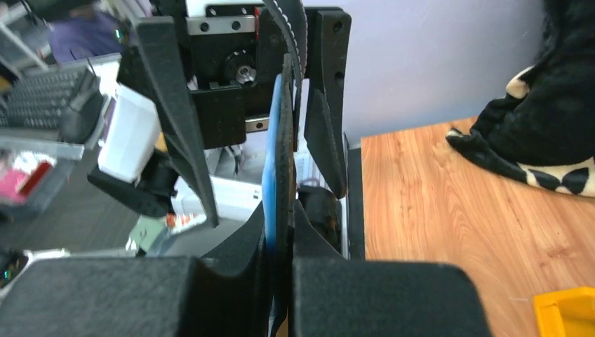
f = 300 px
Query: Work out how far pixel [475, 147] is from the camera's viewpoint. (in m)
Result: roughly 0.57 m
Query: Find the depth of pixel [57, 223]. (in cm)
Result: roughly 260 cm
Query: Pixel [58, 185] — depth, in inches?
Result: roughly 120 in
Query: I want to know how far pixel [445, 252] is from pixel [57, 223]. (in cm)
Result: roughly 314 cm
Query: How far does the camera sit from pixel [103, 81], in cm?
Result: roughly 53 cm
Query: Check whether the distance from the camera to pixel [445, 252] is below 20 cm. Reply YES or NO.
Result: NO
